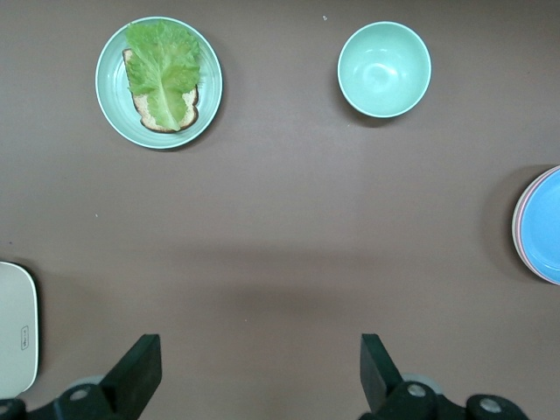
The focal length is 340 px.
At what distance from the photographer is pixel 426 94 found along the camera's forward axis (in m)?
0.538

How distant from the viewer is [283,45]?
1.765ft

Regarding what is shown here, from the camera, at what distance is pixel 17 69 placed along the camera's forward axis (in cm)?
55.1

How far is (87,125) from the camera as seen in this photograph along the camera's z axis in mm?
557

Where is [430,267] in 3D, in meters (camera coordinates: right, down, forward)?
(0.247, 0.089, 0.563)

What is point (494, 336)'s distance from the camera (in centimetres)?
57.1

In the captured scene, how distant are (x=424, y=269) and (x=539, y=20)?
42.5 cm

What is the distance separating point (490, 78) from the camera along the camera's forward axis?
0.533m

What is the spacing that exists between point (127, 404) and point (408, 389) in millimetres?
95

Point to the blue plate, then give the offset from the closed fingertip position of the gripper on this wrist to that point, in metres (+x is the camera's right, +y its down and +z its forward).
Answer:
(546, 223), offset (0.435, -0.047, 0.376)

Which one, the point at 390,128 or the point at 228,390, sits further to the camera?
the point at 228,390

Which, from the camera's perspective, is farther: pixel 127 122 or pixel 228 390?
pixel 228 390

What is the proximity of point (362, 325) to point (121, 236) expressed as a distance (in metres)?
0.437

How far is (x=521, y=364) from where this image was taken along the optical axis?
57.4 centimetres

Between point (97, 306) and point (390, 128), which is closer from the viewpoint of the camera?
point (390, 128)

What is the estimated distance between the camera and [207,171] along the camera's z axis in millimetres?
558

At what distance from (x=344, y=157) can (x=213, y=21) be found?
0.302 m

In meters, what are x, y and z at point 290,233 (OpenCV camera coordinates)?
(0.012, 0.032, 0.562)
